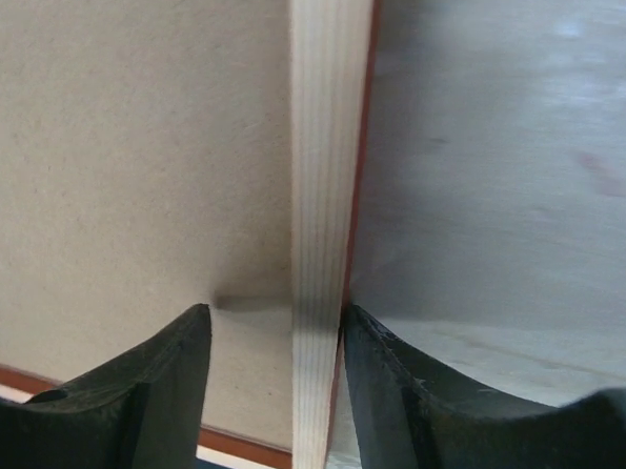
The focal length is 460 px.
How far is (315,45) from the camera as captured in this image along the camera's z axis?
0.10m

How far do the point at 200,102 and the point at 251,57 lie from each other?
0.065ft

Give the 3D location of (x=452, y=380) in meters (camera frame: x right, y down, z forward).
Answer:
(0.026, 0.027, 0.086)

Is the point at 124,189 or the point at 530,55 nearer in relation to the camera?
the point at 530,55

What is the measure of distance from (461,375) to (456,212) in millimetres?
46

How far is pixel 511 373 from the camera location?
0.501 feet

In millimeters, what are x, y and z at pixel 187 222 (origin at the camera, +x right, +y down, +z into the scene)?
(-41, -4, 146)

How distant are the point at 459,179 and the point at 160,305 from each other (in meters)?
0.12

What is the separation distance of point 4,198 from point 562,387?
20.4 cm

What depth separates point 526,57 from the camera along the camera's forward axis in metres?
0.09

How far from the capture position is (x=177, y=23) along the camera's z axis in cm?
10.5

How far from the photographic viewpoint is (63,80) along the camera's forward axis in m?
0.12

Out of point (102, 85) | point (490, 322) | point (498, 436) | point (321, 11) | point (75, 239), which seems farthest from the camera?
point (75, 239)

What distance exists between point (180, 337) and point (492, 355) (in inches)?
3.94

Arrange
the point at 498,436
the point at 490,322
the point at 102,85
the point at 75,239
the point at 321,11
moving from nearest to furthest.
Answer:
the point at 498,436 → the point at 321,11 → the point at 102,85 → the point at 490,322 → the point at 75,239

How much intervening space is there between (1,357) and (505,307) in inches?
10.20

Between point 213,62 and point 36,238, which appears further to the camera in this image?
point 36,238

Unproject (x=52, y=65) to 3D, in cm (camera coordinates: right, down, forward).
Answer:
(-7.2, -4.6, 12.0)

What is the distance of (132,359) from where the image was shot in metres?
0.09

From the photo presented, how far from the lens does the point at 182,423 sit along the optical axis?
101 millimetres

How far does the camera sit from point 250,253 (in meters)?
0.15

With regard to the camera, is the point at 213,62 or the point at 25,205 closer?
the point at 213,62

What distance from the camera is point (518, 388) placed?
157mm
